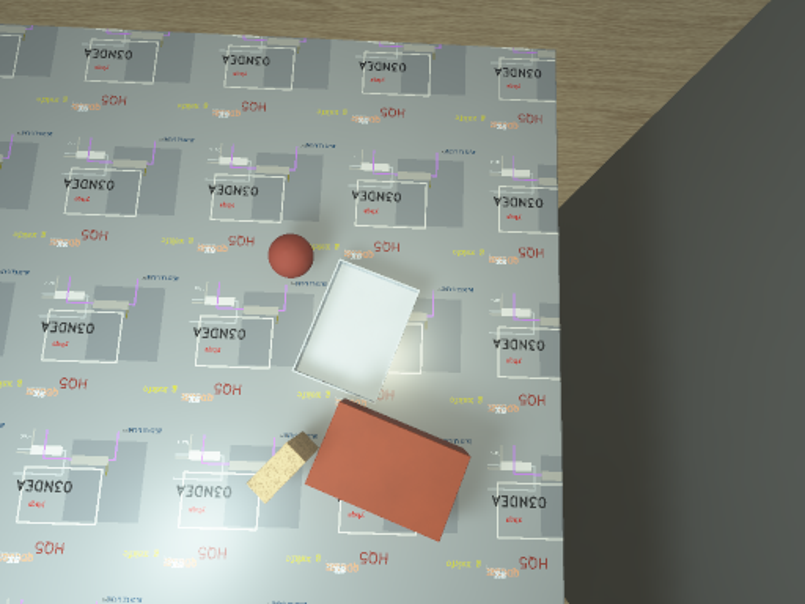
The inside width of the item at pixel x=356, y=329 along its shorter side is 109 millimeters.
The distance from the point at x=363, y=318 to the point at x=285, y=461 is 200 millimeters.
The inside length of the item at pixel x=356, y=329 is 151 millimeters.
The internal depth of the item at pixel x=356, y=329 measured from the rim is 19 millimeters.
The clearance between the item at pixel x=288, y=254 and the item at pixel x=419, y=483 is 164 millimeters.
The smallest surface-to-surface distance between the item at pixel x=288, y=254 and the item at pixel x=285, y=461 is 193 millimeters.
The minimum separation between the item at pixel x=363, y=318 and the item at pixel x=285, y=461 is 65 millimeters.
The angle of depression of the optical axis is 81 degrees.
